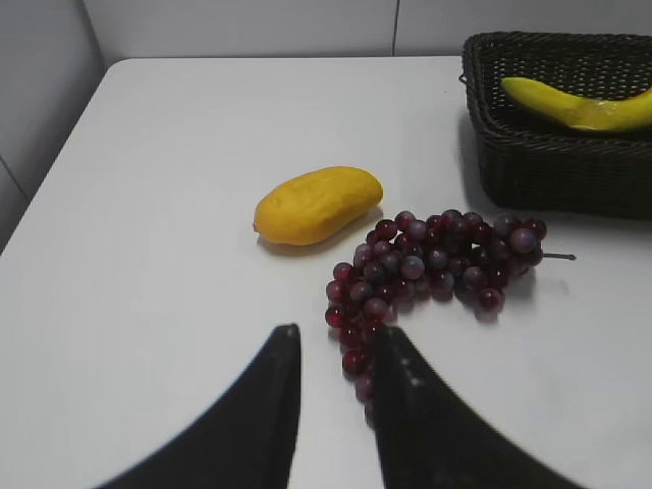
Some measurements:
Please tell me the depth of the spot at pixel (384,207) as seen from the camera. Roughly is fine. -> Depth: 49 centimetres.
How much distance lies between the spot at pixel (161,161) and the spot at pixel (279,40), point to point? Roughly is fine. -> About 27 centimetres apart.
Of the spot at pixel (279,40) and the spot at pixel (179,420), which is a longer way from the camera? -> My answer is the spot at pixel (279,40).
